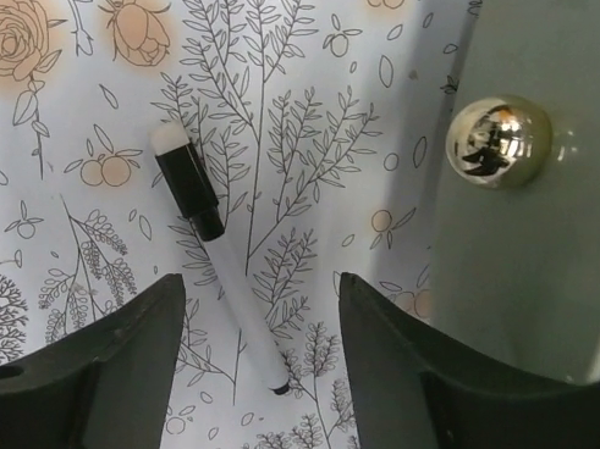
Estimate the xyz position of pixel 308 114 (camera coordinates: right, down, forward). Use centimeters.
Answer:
(0.3, -3.8, 16.5)

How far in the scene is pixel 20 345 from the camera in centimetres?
16.7

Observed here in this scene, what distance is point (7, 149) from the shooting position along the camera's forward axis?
14.7 centimetres

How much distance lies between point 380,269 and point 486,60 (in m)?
0.09

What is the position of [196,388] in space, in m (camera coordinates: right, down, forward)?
(-0.041, 0.065, 0.189)

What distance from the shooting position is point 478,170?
11.6 cm

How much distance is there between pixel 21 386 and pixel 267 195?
118 millimetres

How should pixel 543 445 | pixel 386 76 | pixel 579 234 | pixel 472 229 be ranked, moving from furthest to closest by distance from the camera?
1. pixel 386 76
2. pixel 472 229
3. pixel 579 234
4. pixel 543 445

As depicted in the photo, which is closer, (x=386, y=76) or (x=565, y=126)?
(x=565, y=126)

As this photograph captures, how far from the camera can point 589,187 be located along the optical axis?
101mm

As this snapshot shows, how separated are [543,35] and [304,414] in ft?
0.53

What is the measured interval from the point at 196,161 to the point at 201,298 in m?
0.06

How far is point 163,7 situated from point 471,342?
13.3cm

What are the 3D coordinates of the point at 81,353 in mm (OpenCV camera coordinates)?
(-38, 22, 80)

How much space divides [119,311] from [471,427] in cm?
7.8

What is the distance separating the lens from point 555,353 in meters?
0.10

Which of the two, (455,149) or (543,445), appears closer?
(543,445)

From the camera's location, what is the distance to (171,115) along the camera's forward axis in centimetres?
15.5

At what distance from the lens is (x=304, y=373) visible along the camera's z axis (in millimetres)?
198

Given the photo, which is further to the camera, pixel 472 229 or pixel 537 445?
pixel 472 229

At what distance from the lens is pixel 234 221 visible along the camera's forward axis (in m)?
0.17

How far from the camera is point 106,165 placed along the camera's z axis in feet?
0.51

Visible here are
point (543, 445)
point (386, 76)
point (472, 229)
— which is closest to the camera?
point (543, 445)
